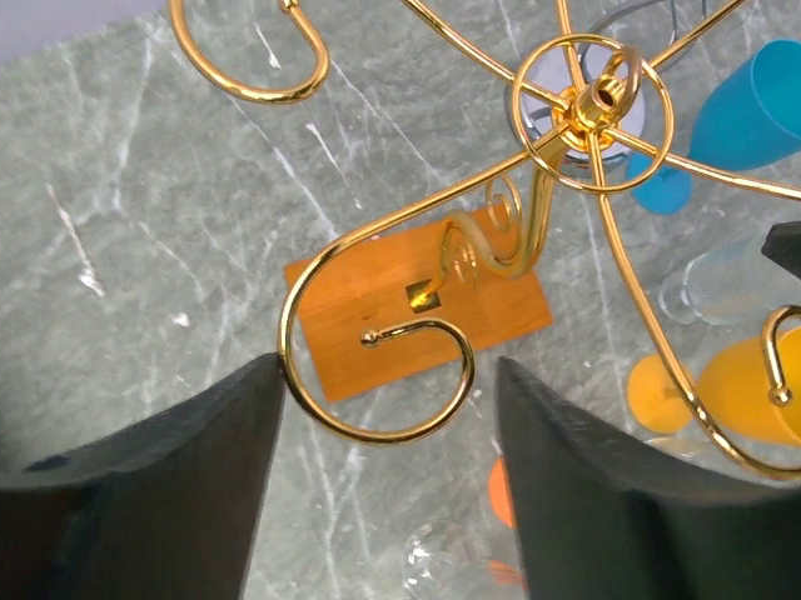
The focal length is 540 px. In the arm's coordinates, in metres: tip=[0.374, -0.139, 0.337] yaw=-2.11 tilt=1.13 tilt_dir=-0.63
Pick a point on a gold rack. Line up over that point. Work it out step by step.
Gold rack: at (590, 106)
Where the gripper would land: (333, 409)
Error right in the picture ≈ 0.061 m
Error up in the picture ≈ 0.083 m
Picture right, in the arm's axes = (cos(yaw), sin(yaw)) = (cos(-2.11), sin(-2.11)) = (-0.513, -0.858)
Picture up, in the arm's axes = (-sin(yaw), cos(yaw)) = (0.858, -0.513)
Move = error right × picture right + error up × picture up = 0.061 × (-0.513, -0.858) + 0.083 × (0.858, -0.513) = (0.040, -0.095) m
Goal = tip + move = (0.374, -0.139) + (0.040, -0.095) = (0.414, -0.234) m
Length of the move = √(0.040² + (-0.095)²) = 0.103 m
Lined up to begin with (within 0.02 m)? 0.103 ≥ 0.02, so no
